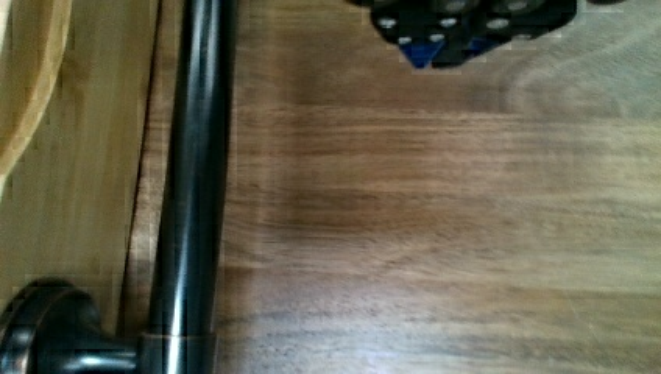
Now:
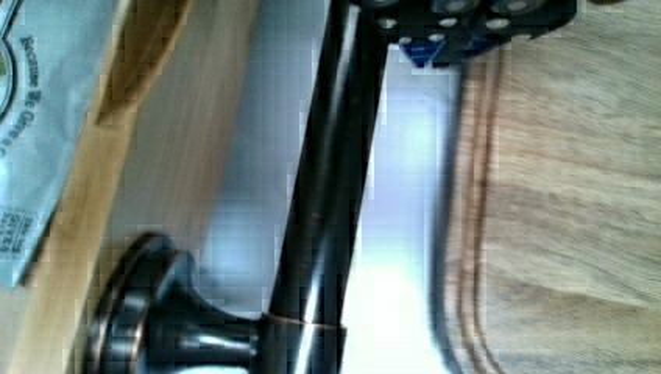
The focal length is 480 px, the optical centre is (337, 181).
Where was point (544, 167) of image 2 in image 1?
hidden
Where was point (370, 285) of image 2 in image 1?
hidden
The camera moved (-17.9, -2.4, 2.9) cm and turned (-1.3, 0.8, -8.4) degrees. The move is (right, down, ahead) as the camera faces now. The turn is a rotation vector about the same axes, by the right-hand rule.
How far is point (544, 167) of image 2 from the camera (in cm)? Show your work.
Same point in image 1: hidden, so can't triangulate
Depth ≈ 22.0 cm
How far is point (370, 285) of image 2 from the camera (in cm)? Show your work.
Same point in image 1: hidden, so can't triangulate
Depth ≈ 22.1 cm
